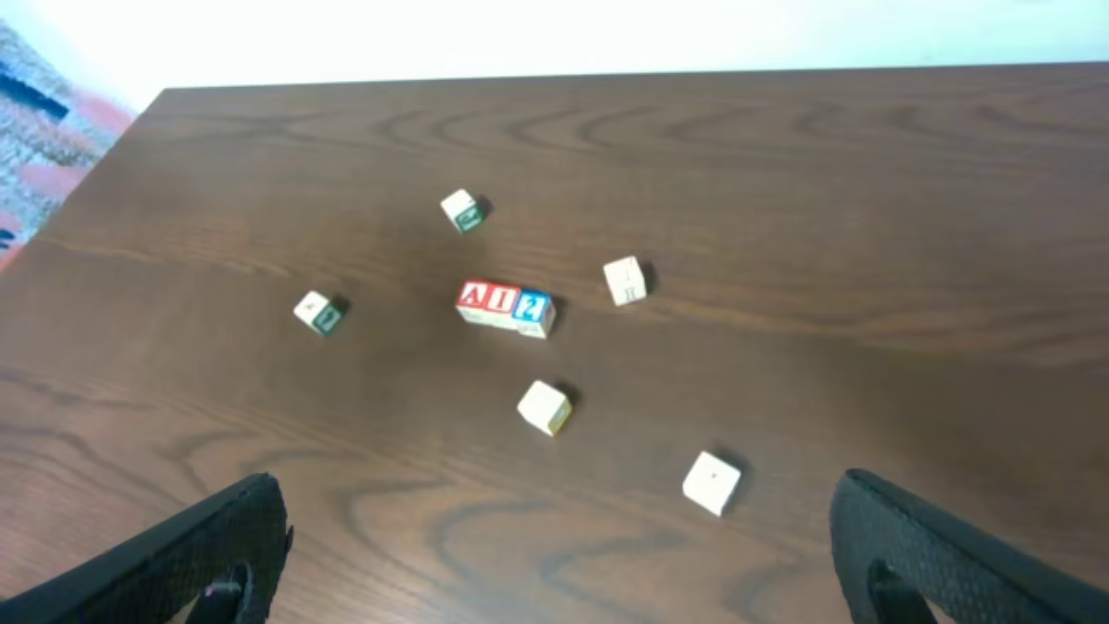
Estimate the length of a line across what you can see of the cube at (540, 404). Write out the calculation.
Physical size: about 4.1 cm
Opposite edges: (525, 394), (565, 421)
Size in the image = sqrt((565 - 525)^2 + (421 - 394)^2) = 48 px
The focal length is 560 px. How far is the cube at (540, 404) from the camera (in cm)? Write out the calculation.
Distance = focal length * physical size / size in the image = 560 * 4.1 / 48 = 47.8 cm
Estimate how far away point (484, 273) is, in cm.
59.3
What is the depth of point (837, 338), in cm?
46.6
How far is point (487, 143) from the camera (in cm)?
70.1
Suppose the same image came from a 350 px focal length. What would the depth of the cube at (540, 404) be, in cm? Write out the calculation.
Distance = focal length * physical size / size in the image = 350 * 4.1 / 48 = 29.9 cm
